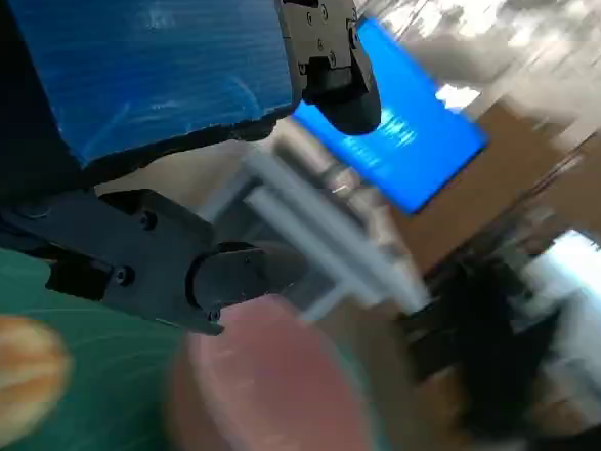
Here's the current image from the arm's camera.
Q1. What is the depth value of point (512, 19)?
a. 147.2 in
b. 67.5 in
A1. a.

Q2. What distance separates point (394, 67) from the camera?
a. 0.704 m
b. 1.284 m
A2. b.

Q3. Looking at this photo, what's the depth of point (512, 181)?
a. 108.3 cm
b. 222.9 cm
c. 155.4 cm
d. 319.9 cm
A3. d.

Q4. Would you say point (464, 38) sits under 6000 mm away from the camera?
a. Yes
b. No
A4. a.

